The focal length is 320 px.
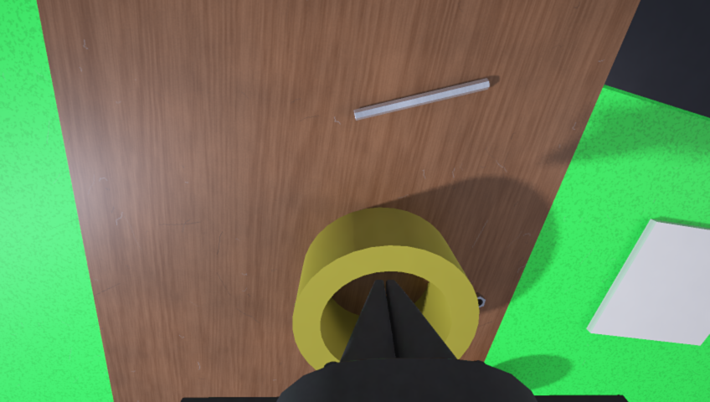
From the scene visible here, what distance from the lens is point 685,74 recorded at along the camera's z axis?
2.546 ft

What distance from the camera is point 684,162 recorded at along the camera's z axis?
201 millimetres

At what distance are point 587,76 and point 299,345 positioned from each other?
226 millimetres

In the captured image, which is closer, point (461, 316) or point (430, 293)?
point (461, 316)

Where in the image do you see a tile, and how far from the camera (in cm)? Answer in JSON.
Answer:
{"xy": [661, 287], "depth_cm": 23.4}

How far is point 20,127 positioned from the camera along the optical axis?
179 millimetres

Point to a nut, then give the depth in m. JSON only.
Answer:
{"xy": [481, 300], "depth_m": 0.235}

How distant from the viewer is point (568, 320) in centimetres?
24.9

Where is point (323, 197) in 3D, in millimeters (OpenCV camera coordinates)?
(-20, -2, 201)

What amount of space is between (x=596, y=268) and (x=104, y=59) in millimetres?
339

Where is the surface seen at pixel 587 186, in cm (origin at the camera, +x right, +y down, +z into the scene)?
(15.1, -1.0, 20.5)

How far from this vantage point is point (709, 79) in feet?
2.565

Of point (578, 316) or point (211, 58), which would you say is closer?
point (211, 58)

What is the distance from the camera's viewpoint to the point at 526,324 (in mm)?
249

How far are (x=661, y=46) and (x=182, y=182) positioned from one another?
41.85 inches

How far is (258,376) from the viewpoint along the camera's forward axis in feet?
0.854

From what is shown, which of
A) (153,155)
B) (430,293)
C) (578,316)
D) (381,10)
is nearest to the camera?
(381,10)

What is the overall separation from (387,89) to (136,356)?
27.4 cm

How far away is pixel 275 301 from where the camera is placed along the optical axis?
0.759ft
